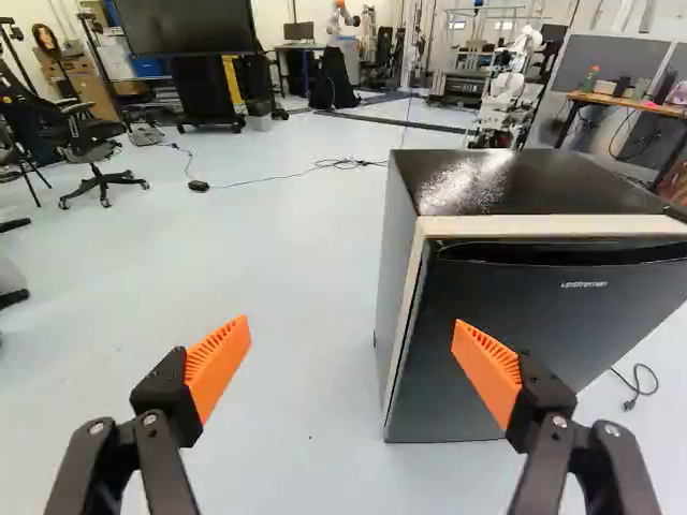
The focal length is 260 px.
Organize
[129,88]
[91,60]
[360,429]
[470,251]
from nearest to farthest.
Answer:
[470,251] → [360,429] → [91,60] → [129,88]

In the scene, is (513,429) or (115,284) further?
(115,284)

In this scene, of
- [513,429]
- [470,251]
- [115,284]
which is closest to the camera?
[513,429]

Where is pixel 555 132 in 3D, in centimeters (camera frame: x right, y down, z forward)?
(226.0, -153.0, 282.1)

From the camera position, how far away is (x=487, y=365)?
0.137 metres

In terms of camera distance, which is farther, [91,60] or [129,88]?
[129,88]

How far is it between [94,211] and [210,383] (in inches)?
110.25

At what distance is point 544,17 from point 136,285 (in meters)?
8.963

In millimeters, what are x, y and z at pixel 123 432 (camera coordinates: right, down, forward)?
(-93, 67, 102)

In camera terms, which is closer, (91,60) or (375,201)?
(375,201)

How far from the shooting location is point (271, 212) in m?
2.012

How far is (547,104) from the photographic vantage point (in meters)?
2.733

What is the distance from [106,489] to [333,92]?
6.217 meters

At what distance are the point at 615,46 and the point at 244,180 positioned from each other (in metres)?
3.635

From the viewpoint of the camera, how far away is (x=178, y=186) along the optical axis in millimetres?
2390

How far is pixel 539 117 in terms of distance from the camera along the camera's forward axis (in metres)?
2.854

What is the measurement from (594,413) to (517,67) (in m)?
2.639

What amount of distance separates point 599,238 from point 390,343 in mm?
487

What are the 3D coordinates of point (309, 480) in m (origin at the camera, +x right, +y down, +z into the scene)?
(-0.131, 0.630, 0.758)

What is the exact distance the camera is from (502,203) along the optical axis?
43.0 cm

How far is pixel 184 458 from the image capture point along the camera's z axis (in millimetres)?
791

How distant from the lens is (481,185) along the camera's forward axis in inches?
19.17

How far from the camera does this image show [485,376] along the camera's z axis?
140mm
